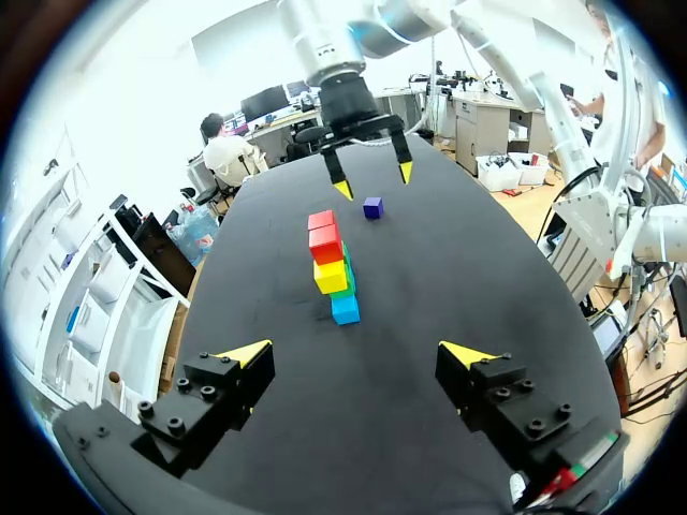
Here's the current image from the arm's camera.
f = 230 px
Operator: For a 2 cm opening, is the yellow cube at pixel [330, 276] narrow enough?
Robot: No
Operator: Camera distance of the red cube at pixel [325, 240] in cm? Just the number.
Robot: 23.7
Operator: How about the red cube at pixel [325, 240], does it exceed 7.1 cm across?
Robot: No
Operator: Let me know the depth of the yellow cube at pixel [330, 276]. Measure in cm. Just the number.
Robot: 24.4
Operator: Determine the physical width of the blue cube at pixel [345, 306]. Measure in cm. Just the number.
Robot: 3.4
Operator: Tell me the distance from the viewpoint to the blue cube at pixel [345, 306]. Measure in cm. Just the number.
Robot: 28.0
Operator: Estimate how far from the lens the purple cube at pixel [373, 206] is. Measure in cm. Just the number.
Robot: 41.6
